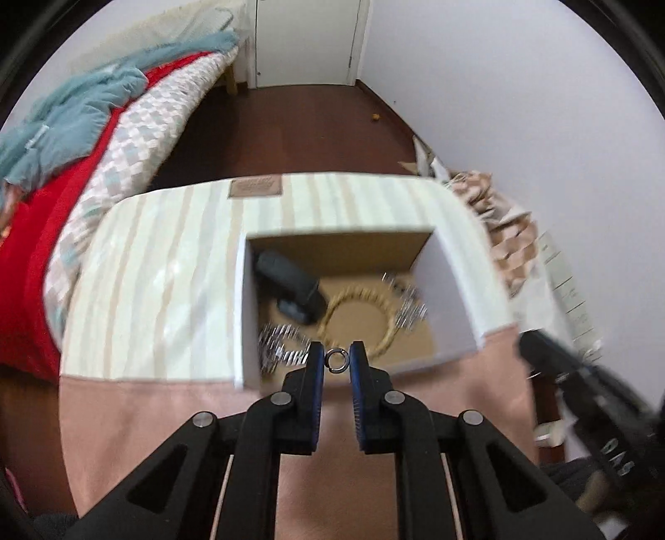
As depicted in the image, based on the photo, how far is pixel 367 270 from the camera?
27.2 cm

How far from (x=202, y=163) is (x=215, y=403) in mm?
1214

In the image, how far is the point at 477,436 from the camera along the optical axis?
5.9cm

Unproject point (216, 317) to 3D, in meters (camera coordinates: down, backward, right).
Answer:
(0.035, -0.233, -0.117)

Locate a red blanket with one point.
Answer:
[45, 232]

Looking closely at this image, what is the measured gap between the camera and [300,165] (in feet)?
3.541

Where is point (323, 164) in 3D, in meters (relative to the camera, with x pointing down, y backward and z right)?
(-0.551, -1.102, -0.053)

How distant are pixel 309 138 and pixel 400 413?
4.642 feet

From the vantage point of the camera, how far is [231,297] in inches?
9.68

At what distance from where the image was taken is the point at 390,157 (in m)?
1.203

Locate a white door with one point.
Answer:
[307, 37]

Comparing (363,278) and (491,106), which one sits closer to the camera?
(363,278)

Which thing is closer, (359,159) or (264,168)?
(264,168)

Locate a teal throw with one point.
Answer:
[83, 124]

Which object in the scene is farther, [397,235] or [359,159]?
[359,159]

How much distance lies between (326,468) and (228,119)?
177.9 cm

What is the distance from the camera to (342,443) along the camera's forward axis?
0.625 feet

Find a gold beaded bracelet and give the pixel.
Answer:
(357, 320)

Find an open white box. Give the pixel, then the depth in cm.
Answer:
[450,286], 21.0 cm

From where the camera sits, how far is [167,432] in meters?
0.169

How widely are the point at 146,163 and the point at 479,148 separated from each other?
111.9 cm

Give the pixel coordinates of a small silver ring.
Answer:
(336,359)

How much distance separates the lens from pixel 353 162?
1140 mm
